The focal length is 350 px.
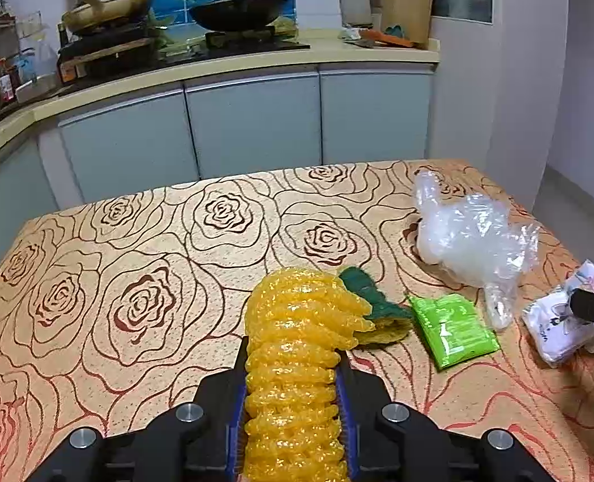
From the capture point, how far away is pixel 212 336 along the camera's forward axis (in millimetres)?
235

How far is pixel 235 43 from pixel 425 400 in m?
1.145

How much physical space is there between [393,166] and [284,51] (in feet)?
1.934

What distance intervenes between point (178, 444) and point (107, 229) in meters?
0.357

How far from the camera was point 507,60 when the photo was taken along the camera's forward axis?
0.682 metres

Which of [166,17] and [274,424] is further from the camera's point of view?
[166,17]

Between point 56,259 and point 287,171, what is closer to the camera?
point 56,259

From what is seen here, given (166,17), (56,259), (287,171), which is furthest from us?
(166,17)

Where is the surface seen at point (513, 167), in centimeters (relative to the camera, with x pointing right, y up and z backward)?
(64.8, 23.1, -88.9)

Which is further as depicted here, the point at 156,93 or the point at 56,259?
the point at 156,93

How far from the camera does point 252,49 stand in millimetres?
901

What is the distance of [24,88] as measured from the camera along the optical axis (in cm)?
81.2

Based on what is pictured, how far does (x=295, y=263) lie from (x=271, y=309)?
0.197 meters

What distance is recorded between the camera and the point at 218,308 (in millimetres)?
257

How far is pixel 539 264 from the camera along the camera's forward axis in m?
0.278

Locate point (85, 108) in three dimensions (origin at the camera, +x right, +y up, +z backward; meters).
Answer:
(-0.547, 0.355, -0.744)

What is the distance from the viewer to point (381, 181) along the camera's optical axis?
41.2cm

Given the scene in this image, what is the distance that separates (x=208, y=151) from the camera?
920 millimetres

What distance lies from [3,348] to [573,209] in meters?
2.410

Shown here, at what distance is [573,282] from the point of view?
7.81 inches

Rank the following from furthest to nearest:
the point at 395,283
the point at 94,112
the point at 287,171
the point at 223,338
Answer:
the point at 94,112
the point at 287,171
the point at 395,283
the point at 223,338

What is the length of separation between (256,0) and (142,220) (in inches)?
32.59

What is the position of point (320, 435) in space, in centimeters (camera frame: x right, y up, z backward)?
(0.6, -4.8, -7.7)
